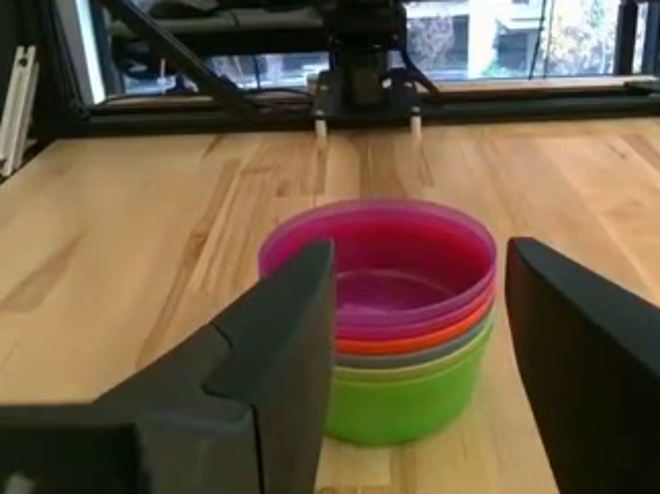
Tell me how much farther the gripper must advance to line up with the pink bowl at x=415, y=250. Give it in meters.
about 0.240 m

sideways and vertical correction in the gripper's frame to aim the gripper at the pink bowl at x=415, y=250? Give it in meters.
0.018 m right, 0.130 m down

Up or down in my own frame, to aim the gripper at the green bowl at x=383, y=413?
down

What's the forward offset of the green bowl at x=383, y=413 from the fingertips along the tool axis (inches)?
about 5.9 in

